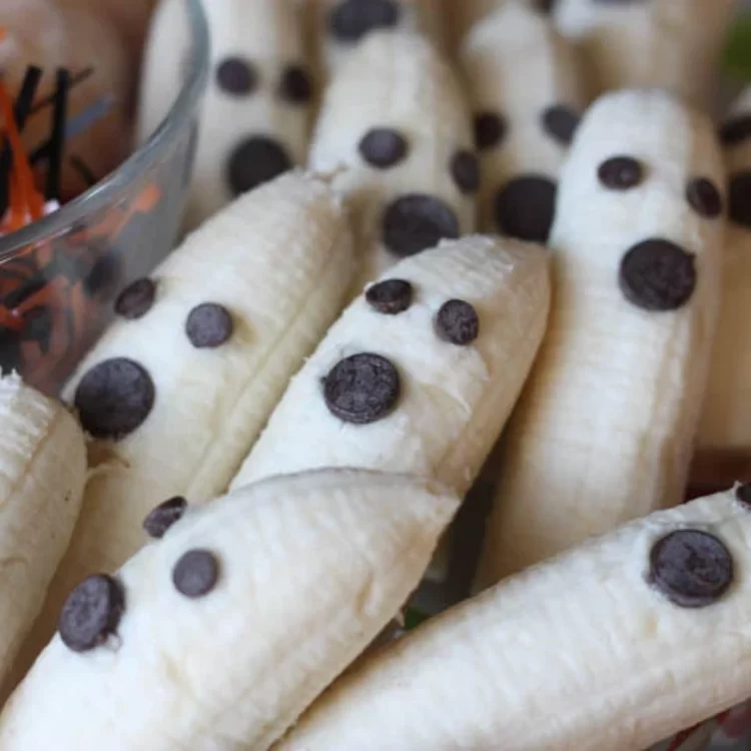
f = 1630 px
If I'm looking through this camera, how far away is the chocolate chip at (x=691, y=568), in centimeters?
Close to 21.5 cm.
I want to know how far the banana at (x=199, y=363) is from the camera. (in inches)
About 9.8 in.
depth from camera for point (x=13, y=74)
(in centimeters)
Depth: 30.6 cm.
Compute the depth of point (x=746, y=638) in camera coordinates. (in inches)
Somewhere near 8.5 in.
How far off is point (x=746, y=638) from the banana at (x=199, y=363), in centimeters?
Straight line: 9.1 cm.
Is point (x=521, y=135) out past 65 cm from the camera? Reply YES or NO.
NO
